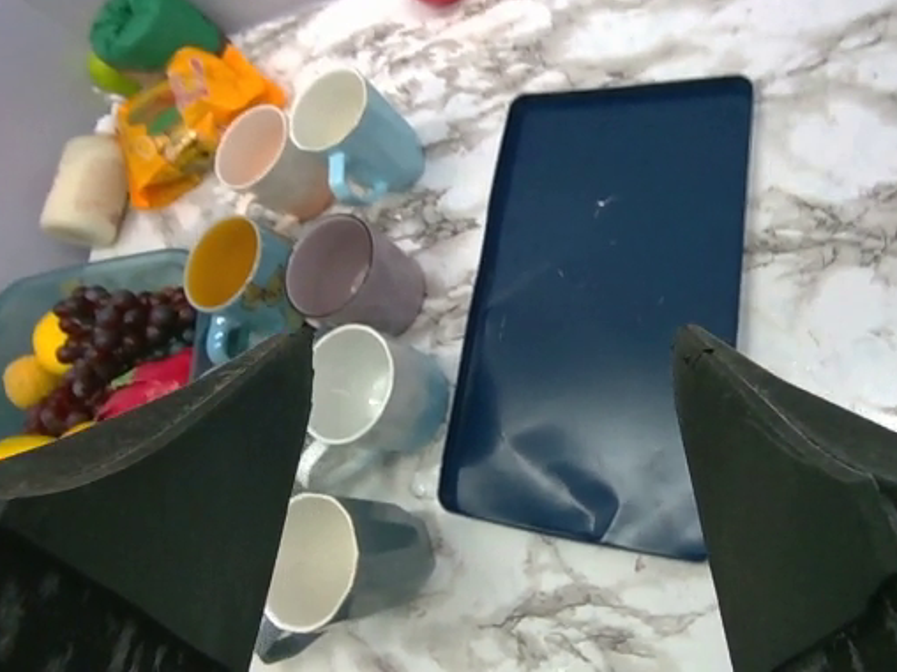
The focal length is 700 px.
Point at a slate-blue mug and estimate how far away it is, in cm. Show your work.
Location: (343, 120)
Edges: (311, 82), (396, 191)
Size in the image = √((396 - 311)² + (191 - 82)²) = 138 px
Real size ≈ 12.1 cm
Distance from the camera = focal length × real size / size in the image = 700 × 12.1 / 138 = 61.4 cm
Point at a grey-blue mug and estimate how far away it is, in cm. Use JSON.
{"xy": [375, 544], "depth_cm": 44.7}
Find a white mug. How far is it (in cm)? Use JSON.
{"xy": [260, 164], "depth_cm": 68.3}
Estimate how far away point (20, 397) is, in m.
0.731
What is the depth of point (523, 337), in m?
0.556
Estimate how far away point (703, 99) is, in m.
0.565
